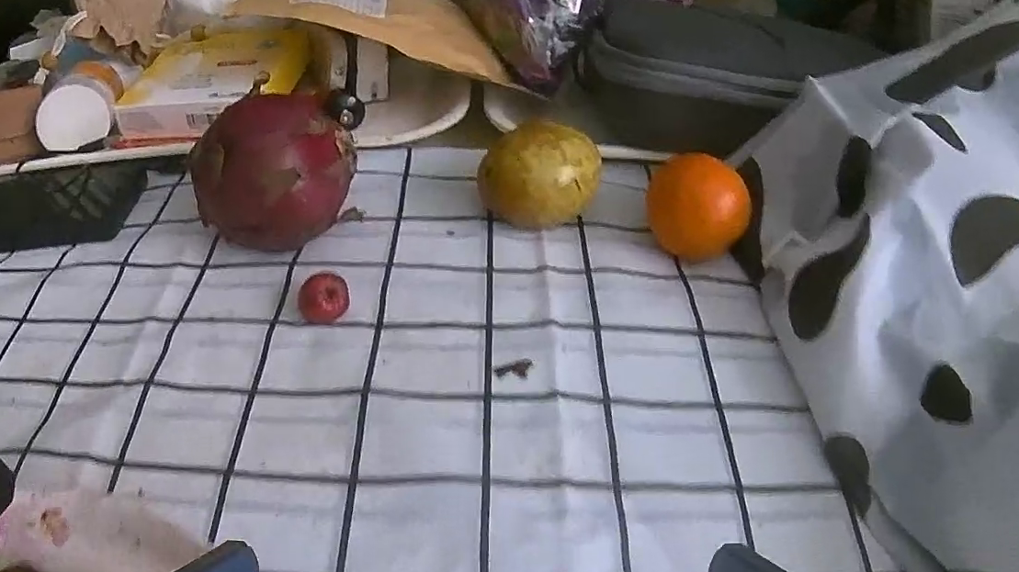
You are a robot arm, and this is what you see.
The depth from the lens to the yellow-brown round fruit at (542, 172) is 12.0 inches.
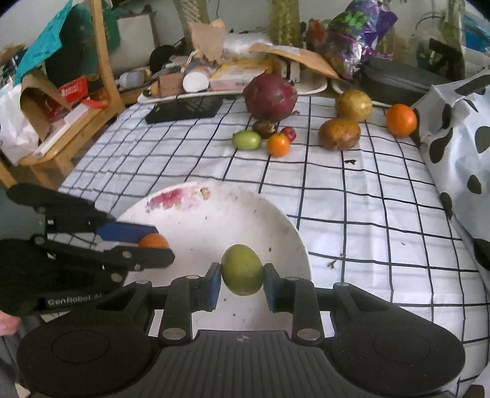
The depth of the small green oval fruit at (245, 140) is 11.1 inches.
